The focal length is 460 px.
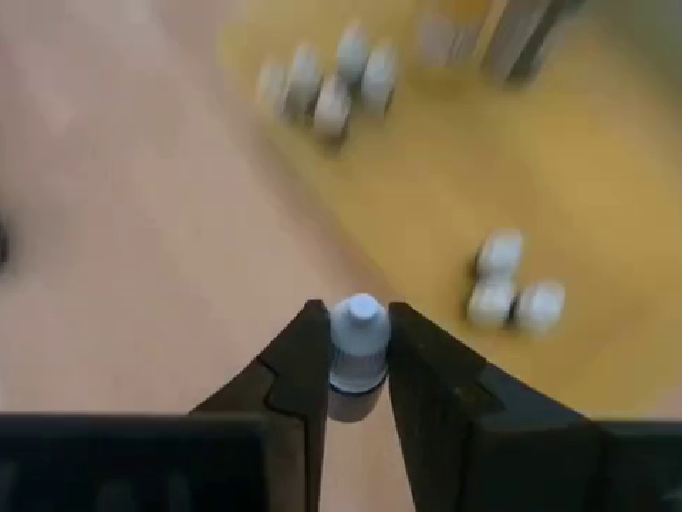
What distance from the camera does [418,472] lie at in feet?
0.27

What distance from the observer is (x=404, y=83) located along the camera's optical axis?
0.30 meters

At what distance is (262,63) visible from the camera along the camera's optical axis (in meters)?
0.30

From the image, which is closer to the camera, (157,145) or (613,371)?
(613,371)

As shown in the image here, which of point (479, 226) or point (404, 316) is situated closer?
point (404, 316)

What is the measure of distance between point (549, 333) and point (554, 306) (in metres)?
0.03

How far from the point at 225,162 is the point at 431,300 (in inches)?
5.84

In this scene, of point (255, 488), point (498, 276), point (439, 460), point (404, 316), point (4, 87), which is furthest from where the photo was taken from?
point (4, 87)

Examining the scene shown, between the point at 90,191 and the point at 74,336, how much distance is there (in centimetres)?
8.9

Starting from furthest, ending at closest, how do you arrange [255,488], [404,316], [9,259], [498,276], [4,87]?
[4,87]
[9,259]
[498,276]
[404,316]
[255,488]

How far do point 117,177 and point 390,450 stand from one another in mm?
225

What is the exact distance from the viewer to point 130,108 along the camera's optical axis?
0.956ft

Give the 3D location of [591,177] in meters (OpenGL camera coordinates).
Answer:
(0.148, 0.047, -0.280)

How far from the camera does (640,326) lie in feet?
0.84

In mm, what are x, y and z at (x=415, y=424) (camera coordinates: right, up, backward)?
(13, -30, -83)

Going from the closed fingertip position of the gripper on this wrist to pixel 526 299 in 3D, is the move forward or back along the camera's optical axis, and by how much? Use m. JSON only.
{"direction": "forward", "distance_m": 0.124}

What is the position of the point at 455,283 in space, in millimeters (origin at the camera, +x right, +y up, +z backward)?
(64, -16, -262)

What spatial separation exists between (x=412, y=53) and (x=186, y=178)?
0.546ft

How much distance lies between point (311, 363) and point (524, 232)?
0.23 m

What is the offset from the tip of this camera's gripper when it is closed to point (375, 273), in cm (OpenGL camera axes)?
(1.5, 0.9, -15.4)

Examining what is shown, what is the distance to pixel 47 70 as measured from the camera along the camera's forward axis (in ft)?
0.98

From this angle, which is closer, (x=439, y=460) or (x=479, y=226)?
(x=439, y=460)

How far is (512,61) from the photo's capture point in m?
0.28

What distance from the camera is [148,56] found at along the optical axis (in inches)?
11.88

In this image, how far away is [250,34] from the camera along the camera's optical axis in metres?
0.31

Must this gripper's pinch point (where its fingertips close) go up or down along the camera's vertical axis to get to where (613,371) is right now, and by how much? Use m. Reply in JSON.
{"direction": "down", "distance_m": 0.043}

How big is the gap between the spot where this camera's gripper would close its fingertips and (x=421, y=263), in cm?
16.2
